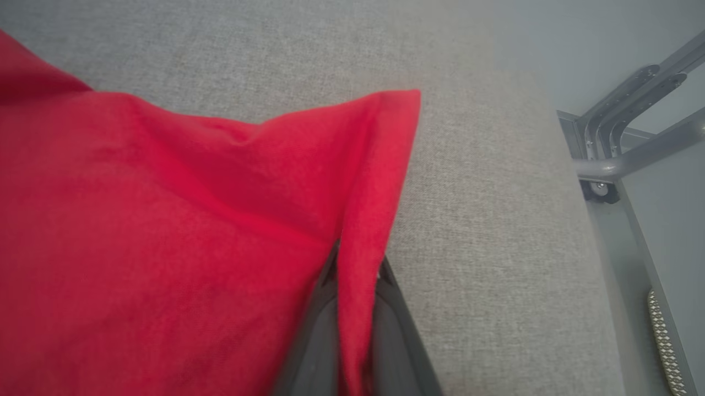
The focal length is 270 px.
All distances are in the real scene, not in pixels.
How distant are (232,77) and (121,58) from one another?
0.173 ft

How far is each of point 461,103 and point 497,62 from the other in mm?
52

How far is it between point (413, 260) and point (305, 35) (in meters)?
0.148

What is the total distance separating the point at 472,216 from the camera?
139 mm

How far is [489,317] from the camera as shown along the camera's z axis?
0.389 ft

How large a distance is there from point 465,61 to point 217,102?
163 millimetres

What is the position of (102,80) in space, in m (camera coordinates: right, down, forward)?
(-0.118, -0.056, 0.124)

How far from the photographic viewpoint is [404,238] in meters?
0.128

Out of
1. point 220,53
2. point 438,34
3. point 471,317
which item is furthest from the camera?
point 438,34

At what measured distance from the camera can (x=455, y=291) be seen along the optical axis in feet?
0.401

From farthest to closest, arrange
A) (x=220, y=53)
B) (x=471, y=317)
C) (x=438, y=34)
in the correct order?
(x=438, y=34) > (x=220, y=53) > (x=471, y=317)

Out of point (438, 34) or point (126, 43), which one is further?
point (438, 34)

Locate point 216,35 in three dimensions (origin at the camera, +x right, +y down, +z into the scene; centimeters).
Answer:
(-7.5, -9.1, 15.0)

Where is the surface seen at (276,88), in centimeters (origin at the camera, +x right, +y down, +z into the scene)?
(-4.0, -5.8, 14.5)

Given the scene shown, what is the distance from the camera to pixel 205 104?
5.15 inches

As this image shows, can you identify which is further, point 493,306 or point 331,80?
point 331,80

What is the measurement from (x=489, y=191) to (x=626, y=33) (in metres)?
0.560

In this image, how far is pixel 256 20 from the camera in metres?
0.163

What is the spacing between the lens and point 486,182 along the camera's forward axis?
0.486ft

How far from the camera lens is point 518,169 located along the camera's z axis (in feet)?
0.496

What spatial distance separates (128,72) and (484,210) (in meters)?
0.190

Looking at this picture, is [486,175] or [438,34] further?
[438,34]

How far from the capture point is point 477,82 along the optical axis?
0.179m
